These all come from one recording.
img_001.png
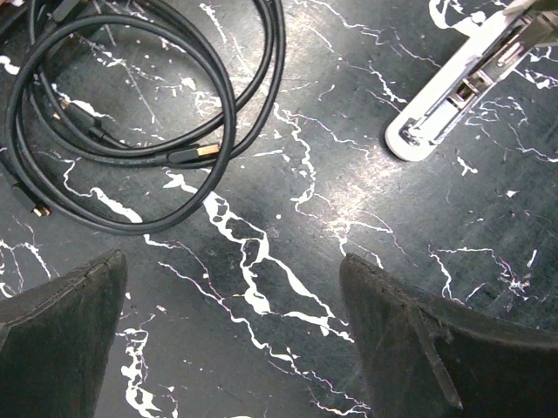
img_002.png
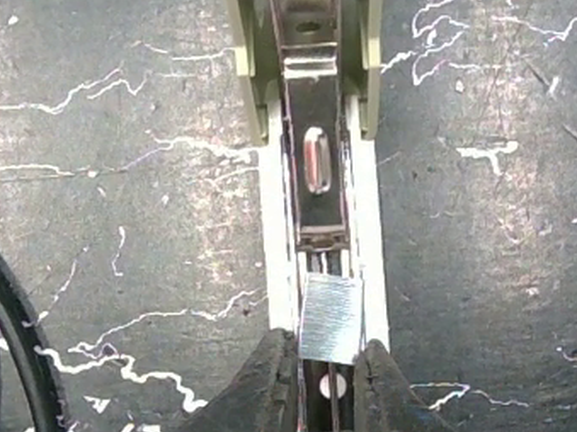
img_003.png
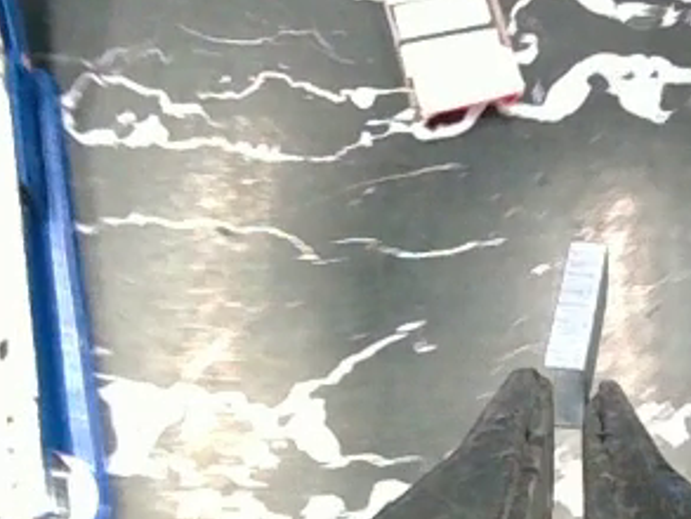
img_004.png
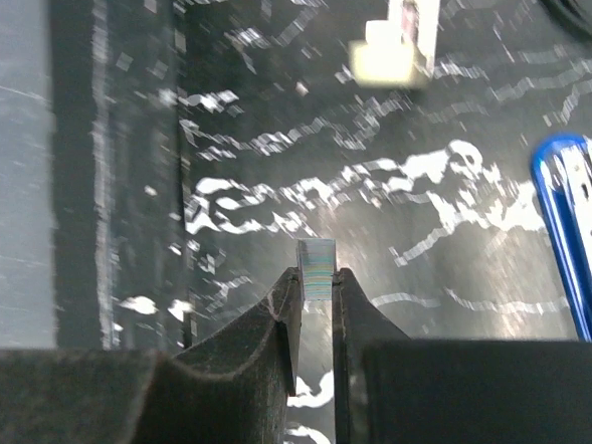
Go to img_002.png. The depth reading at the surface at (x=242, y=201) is 20 cm.
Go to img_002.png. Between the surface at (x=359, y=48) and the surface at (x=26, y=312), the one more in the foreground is the surface at (x=359, y=48).
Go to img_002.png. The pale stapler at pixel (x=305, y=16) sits 14 cm from the camera.
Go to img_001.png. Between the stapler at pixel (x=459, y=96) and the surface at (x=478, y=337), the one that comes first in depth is the surface at (x=478, y=337).
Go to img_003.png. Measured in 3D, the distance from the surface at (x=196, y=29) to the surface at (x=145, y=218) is 7 cm.
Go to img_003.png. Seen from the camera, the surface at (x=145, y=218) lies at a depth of 34 cm.
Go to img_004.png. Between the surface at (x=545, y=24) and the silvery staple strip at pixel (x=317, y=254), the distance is 23 cm.
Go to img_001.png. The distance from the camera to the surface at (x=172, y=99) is 23 cm.
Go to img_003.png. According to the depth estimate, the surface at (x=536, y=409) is 12 cm from the camera.
